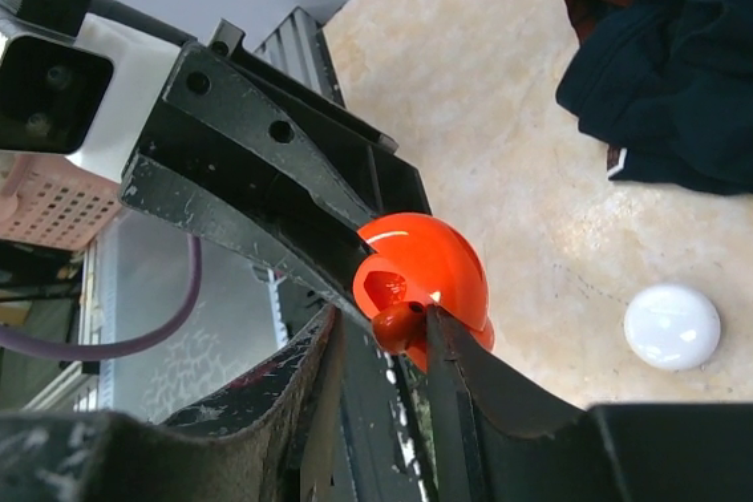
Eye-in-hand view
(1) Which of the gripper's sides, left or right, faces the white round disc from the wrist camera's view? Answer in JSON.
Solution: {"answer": "right"}
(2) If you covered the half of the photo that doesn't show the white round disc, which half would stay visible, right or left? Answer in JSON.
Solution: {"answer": "right"}
